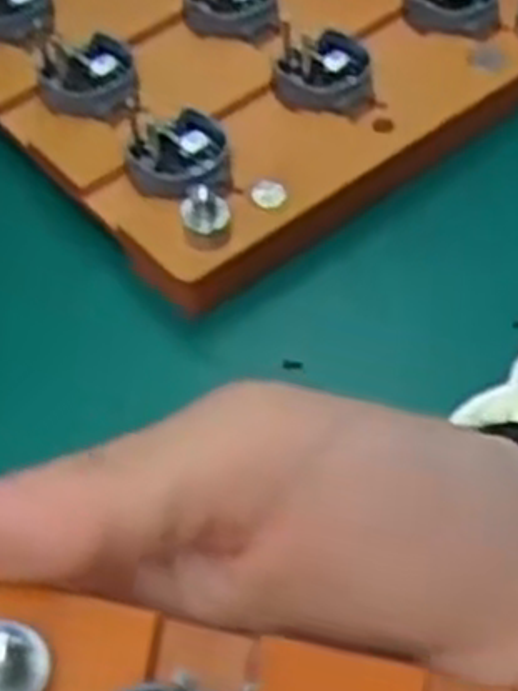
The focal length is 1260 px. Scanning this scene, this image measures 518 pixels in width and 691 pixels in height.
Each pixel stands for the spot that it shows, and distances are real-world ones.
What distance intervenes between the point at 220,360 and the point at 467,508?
0.144 meters

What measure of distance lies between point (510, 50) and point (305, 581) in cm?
22.1

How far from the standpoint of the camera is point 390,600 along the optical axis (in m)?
0.186

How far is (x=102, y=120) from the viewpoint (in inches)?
13.46

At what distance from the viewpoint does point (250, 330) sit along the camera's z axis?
325mm

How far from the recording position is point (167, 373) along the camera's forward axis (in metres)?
0.322

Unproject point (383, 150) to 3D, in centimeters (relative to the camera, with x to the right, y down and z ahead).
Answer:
(3.4, -5.2, 33.7)

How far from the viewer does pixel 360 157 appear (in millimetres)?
336

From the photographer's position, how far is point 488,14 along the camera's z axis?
36.4 cm

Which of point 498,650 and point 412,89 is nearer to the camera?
point 498,650

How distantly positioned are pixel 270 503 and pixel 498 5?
238 mm

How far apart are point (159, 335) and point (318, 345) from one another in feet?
0.136

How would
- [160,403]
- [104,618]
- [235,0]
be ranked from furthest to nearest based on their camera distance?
[235,0] > [160,403] > [104,618]

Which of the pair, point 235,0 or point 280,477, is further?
point 235,0

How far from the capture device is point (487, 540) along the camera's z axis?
18.7 centimetres

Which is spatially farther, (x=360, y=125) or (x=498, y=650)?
(x=360, y=125)

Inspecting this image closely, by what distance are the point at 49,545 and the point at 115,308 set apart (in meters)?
0.163

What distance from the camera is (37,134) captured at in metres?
0.342

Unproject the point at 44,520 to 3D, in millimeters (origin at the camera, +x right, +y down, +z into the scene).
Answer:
(-29, 24, 171)

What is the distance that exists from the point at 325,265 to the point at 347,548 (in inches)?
6.17

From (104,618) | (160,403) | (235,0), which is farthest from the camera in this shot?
(235,0)

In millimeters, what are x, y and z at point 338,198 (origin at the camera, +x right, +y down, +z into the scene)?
(21, -38, 330)

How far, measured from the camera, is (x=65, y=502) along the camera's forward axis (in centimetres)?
17.2
